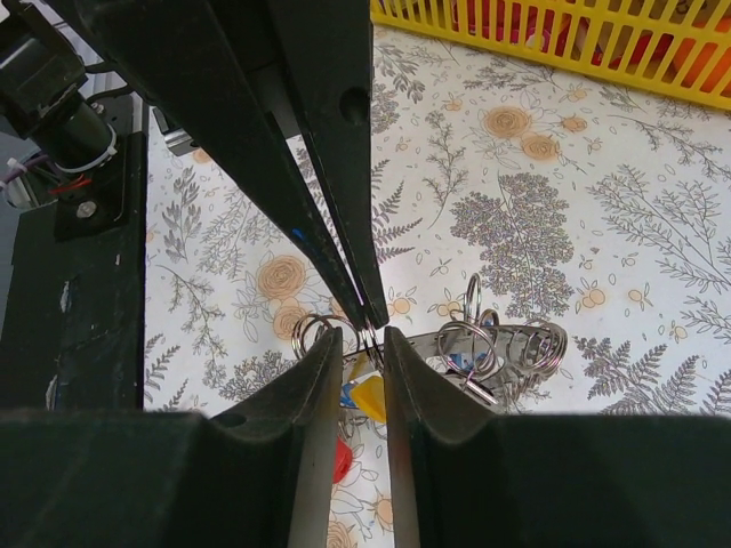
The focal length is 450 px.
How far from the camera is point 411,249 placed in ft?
1.131

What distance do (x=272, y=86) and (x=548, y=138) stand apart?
0.331 m

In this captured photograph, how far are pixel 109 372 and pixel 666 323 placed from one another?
39.3 centimetres

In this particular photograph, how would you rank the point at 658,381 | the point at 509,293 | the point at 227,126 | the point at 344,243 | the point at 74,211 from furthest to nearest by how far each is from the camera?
the point at 74,211 > the point at 509,293 > the point at 658,381 > the point at 344,243 > the point at 227,126

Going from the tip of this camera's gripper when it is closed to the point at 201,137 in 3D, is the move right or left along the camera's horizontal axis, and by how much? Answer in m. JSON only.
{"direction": "left", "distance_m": 0.037}

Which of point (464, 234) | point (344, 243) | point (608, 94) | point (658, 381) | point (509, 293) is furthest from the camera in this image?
point (608, 94)

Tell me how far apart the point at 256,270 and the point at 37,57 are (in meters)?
0.239

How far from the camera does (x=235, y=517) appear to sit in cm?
4.0

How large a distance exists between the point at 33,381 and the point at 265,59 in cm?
36.0

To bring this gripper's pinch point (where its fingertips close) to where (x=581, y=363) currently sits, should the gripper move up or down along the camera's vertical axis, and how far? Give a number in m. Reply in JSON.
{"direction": "down", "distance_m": 0.034}

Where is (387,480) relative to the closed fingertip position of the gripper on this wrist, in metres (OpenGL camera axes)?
(0.014, -0.101, -0.118)

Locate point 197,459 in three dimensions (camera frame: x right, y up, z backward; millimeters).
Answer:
(-12, -13, -32)

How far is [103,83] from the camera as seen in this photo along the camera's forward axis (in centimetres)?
52.2

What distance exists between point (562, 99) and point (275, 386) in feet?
1.318

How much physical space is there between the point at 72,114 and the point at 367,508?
1.354 ft

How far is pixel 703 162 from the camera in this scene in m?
0.340

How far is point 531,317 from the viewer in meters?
0.302

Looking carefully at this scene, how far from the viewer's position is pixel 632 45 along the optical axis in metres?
0.347

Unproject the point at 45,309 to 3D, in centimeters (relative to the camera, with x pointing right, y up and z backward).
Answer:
(-27.2, -2.6, -37.6)

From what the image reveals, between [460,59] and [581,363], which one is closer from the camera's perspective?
[581,363]

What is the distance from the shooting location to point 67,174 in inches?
17.24

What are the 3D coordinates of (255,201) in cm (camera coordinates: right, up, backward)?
(-3.0, 2.1, -12.1)

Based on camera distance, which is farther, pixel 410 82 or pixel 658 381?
pixel 410 82

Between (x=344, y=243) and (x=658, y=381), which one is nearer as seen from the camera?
(x=344, y=243)

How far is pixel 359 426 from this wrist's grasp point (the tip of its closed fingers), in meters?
0.156

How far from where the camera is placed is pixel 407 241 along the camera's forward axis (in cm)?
34.9

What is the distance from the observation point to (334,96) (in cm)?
10.8
